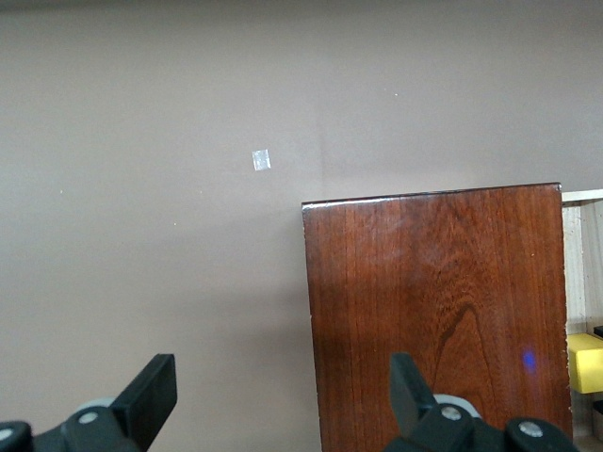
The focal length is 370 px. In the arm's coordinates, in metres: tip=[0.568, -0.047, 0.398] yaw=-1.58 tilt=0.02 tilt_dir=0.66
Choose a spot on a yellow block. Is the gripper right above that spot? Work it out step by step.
Yellow block: at (585, 347)
Where the gripper would land: (301, 250)
Offset right in the picture ≈ 0.324 m
Offset up in the picture ≈ -0.095 m
Picture right, in the arm's axes = (cos(yaw), sin(yaw)) = (cos(-1.58), sin(-1.58)) = (-0.009, -1.000)
Picture up, in the arm's axes = (-sin(yaw), cos(yaw)) = (1.000, -0.009)
Move = offset right × picture right + offset up × picture up = 0.324 × (-0.009, -1.000) + (-0.095) × (1.000, -0.009) = (-0.098, -0.323) m
Goal = tip + move = (0.568, -0.047) + (-0.098, -0.323) = (0.470, -0.370) m
Distance to move = √((-0.098)² + (-0.323)²) = 0.338 m
Lined up (within 0.02 m)? 0.338 ≥ 0.02, so no
